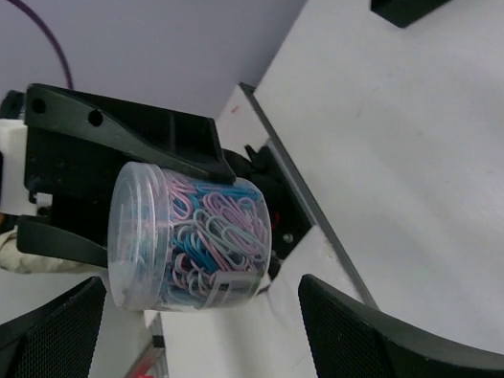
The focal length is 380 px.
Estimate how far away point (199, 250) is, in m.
0.132
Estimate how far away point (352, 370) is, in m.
0.088
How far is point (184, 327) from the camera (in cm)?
79.6
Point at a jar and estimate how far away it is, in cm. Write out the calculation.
Pixel: (190, 242)
Edge pixels: (182, 309), (195, 178)
Apparent size = √((195 − 182)² + (309 − 178)²) = 132 px
Physical size ≈ 4.9 cm
Distance = focal length × physical size / apparent size = 380 × 4.9 / 132 = 14.1 cm
